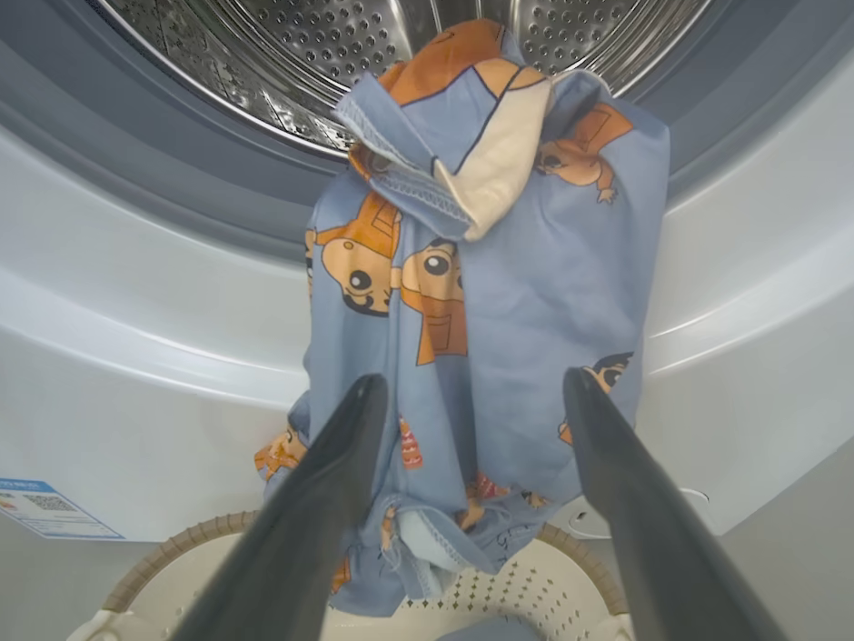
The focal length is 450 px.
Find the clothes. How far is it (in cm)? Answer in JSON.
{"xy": [488, 286], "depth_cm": 17.4}
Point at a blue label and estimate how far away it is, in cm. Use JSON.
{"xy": [34, 505], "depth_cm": 29.9}
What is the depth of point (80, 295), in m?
0.195
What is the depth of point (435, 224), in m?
0.160
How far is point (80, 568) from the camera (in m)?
0.365
